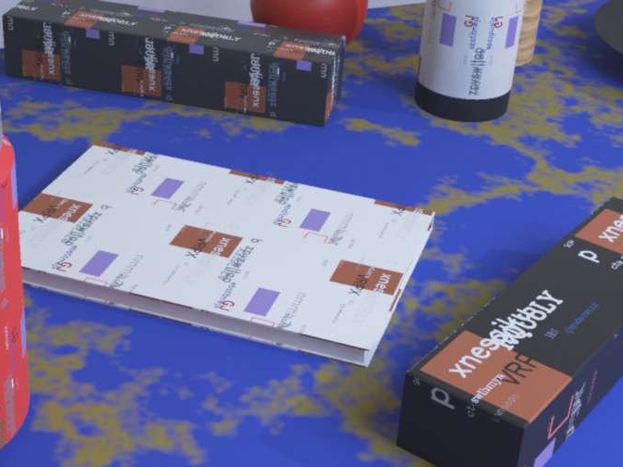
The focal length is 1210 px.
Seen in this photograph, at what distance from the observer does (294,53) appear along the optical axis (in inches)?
27.20

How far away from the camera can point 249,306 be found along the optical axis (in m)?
0.52

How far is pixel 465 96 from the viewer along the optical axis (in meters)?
0.71

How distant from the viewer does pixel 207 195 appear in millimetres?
603

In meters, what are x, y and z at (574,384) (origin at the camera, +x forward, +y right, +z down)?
(0.454, 0.098, 0.056)

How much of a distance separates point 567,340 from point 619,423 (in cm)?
4.5

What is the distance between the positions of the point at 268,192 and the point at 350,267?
78 mm

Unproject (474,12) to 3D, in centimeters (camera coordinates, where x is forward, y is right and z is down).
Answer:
(68.7, 9.2, -12.5)

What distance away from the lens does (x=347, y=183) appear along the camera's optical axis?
645mm

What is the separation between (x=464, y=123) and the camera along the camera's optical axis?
0.72 m

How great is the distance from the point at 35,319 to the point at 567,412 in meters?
0.23

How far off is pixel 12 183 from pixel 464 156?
1.098 feet

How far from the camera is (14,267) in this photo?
41.7cm

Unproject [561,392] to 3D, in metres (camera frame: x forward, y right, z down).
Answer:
(0.443, 0.091, 0.058)

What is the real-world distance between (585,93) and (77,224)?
358 mm

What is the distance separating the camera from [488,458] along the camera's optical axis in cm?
43.6

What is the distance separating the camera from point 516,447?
0.43m

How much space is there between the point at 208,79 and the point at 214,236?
0.16 meters
